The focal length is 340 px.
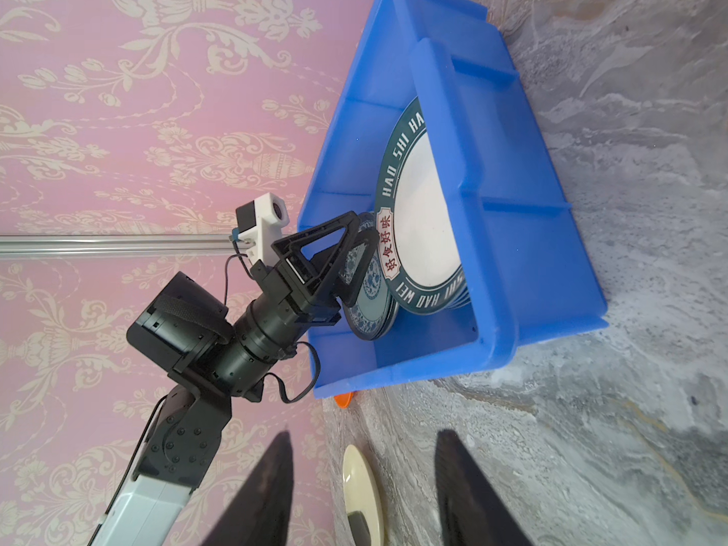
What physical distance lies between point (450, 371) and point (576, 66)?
189 millimetres

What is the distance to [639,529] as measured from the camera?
18.9 centimetres

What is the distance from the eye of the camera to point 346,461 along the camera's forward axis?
594 mm

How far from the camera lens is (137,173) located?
0.594 m

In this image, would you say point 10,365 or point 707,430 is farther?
point 10,365

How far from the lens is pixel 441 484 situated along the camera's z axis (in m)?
0.075

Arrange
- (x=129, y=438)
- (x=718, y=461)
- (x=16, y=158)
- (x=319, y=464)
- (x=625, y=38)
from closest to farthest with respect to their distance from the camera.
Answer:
(x=718, y=461)
(x=625, y=38)
(x=16, y=158)
(x=129, y=438)
(x=319, y=464)

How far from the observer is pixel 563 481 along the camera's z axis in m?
0.229

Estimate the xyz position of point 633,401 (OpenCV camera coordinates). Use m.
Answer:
(0.145, 0.065, 0.188)

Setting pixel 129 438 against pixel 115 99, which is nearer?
pixel 115 99

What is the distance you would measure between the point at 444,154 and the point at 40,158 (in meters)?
0.659

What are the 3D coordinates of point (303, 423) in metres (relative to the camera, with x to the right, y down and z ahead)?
(-0.146, 0.339, 0.845)

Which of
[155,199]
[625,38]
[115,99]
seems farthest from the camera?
[155,199]

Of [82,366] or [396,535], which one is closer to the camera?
[396,535]

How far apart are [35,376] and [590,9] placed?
99.9 centimetres

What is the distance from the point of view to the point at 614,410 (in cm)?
19.7

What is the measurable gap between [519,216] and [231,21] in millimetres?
375

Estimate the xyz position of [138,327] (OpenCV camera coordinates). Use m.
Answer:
(-0.196, 0.044, 0.299)

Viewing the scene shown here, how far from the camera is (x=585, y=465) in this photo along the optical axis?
8.46 inches

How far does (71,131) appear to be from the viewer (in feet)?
1.584

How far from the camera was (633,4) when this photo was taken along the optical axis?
0.174 meters

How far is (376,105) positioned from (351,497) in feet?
1.852

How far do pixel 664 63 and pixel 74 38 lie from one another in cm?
52.3
